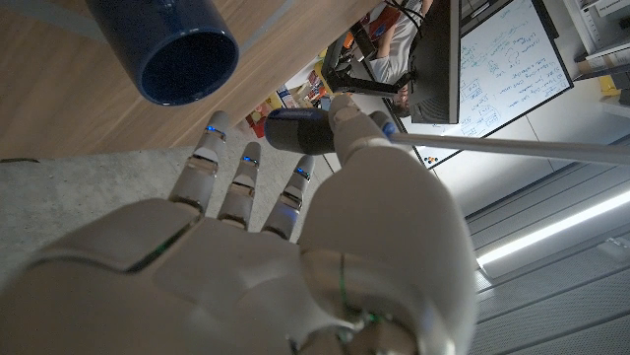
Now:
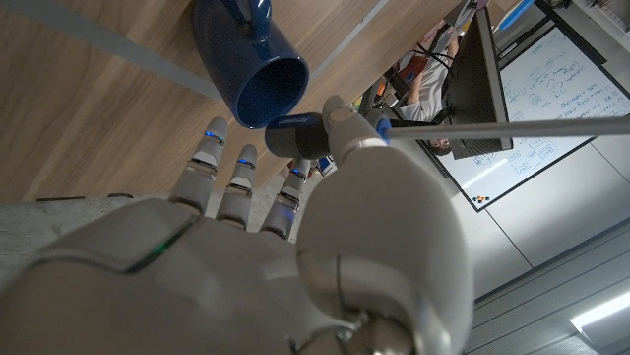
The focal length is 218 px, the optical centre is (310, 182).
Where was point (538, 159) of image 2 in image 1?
[484, 126]
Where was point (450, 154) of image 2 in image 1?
[409, 118]
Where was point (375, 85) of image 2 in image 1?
[341, 38]
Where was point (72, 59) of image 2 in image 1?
out of view
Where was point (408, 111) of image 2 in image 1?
[376, 66]
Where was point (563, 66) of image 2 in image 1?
[523, 36]
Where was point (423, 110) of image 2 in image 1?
[391, 67]
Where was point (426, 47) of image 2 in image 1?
[398, 1]
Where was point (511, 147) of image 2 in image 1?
[456, 121]
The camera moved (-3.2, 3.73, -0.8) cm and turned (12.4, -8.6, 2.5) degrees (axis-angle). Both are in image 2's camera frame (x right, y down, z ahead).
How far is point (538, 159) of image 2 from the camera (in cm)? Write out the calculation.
Match in image 1: (484, 126)
Lens distortion: small
Corrected for the turn = (484, 126) rotated by (-12.4, 8.6, -2.5) degrees = (535, 161)
Parallax in x = 535 - 538 = -3 px, too small to triangulate
Depth ≈ 166.0 cm
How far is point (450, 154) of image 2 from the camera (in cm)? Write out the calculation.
Match in image 1: (409, 118)
Lens distortion: small
Corrected for the turn = (409, 118) rotated by (-12.4, 8.6, -2.5) degrees = (444, 159)
Parallax in x = 444 - 450 = -6 px, too small to triangulate
Depth ≈ 186.4 cm
